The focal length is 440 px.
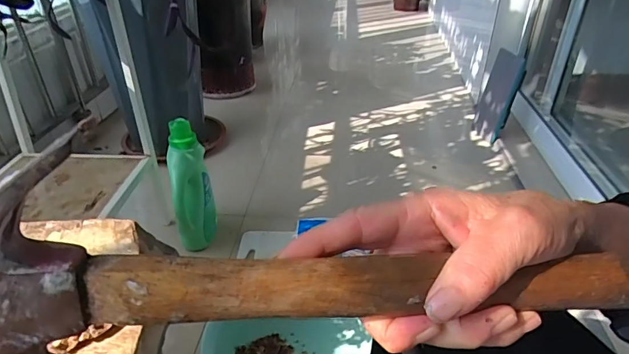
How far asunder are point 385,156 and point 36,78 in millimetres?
1158

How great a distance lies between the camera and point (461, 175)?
1.446m

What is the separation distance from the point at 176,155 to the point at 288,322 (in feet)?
1.508

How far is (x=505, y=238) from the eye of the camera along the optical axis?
0.186 m

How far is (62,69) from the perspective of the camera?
1.566m

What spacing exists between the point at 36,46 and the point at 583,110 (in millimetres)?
1943

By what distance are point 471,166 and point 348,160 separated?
1.341 ft

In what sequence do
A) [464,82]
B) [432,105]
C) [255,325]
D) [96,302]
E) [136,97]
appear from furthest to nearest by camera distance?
[464,82], [432,105], [136,97], [255,325], [96,302]

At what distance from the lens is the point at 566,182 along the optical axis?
1510 millimetres

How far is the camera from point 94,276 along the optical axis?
6.55 inches

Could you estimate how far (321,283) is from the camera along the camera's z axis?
18.4 cm

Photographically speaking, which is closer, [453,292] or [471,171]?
[453,292]

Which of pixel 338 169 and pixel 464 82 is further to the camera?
pixel 464 82

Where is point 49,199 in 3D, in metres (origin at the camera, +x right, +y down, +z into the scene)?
(-0.566, 0.051, 0.951)

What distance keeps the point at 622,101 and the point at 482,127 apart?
0.600m

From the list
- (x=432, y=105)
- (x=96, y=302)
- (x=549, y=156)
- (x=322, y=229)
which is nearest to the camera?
(x=96, y=302)

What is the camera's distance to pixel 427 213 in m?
0.208

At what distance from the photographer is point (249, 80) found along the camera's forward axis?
211.4cm

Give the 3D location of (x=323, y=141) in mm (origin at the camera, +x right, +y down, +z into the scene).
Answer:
(35, -128, 1654)

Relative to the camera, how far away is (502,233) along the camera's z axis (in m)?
0.189

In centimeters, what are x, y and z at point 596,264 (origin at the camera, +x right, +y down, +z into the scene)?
(13.5, 4.2, 21.0)

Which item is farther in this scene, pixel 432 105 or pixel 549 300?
pixel 432 105

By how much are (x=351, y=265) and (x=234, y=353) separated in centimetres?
71.6
